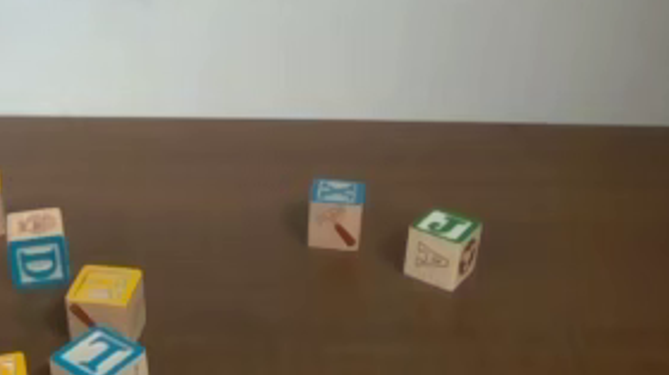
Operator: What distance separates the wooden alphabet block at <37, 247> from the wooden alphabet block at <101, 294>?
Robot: 6.8 centimetres
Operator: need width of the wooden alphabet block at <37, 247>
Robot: 3.0 centimetres
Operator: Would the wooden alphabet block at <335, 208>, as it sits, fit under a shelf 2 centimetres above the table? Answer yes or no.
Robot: no
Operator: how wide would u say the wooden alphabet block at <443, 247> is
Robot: 3.7 centimetres
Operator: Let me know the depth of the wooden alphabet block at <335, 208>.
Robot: 45.9 centimetres
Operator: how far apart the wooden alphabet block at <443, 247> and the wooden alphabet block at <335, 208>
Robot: 6.8 centimetres
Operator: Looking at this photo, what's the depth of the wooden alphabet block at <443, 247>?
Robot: 42.3 centimetres
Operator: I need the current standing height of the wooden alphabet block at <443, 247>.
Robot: 3.1 centimetres
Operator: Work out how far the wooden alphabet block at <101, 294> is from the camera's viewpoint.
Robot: 37.3 centimetres
